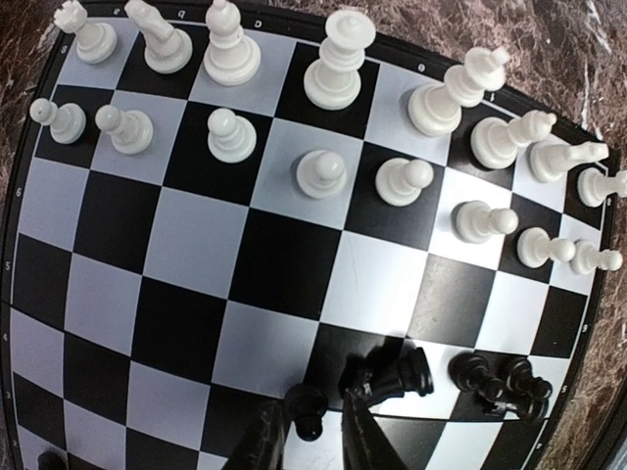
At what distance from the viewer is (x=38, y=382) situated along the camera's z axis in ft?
0.343

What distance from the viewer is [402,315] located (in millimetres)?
112

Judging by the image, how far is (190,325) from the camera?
0.108m

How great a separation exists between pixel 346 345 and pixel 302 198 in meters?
0.052

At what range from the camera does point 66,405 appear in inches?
4.15

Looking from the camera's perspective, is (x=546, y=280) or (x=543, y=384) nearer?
(x=543, y=384)

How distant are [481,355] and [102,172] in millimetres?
159

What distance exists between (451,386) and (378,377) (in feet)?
0.119

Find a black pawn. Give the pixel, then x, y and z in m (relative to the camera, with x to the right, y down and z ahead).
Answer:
(310, 400), at (0.002, 0.054, 0.101)

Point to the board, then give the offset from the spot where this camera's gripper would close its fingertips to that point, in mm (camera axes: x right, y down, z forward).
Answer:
[196, 254], offset (-39, -48, 15)

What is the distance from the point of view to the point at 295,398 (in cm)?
10.4

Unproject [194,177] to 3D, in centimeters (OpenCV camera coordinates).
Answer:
(-3.7, -2.0, 10.7)

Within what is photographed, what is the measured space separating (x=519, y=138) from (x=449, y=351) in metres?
0.080

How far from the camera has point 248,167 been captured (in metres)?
0.108

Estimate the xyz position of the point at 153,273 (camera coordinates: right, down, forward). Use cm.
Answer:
(-5.2, 1.3, 10.7)

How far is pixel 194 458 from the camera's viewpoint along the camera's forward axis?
10.9 centimetres

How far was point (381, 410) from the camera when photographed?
113 millimetres
